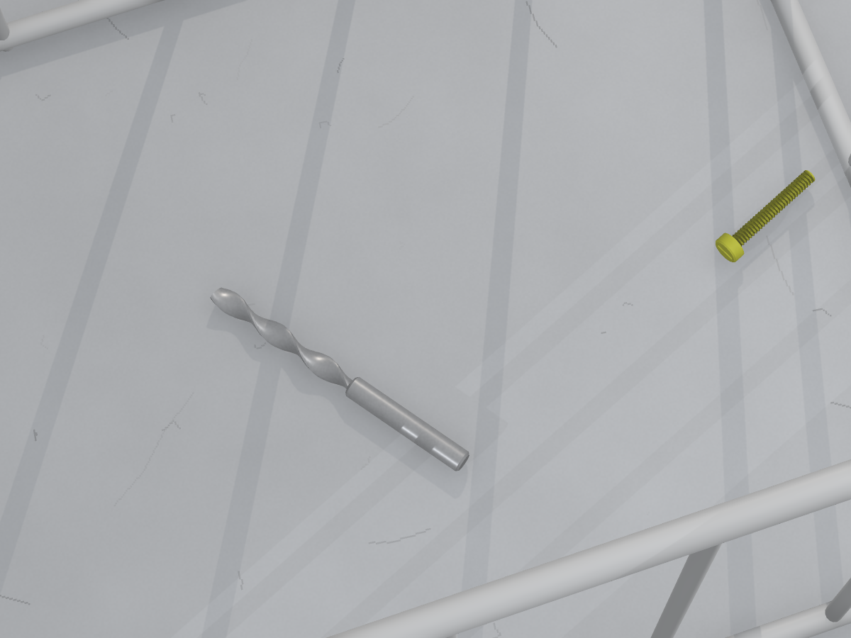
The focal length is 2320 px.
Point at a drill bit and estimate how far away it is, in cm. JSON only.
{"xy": [352, 387], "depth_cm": 59.2}
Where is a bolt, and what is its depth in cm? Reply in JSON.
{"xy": [761, 219], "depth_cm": 60.6}
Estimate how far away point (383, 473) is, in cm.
59.2
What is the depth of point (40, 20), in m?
0.62
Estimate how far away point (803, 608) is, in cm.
58.0
